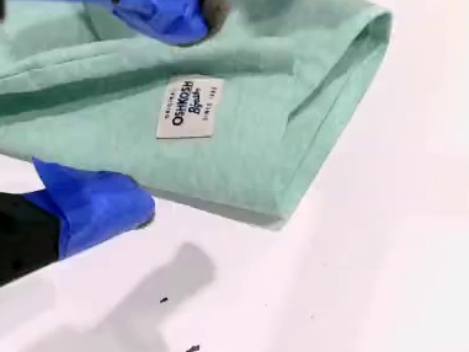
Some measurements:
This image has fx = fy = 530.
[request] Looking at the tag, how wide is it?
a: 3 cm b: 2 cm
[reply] b
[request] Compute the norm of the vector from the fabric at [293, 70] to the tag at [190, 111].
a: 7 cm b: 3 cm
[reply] b
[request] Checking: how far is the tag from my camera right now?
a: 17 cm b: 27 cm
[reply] a
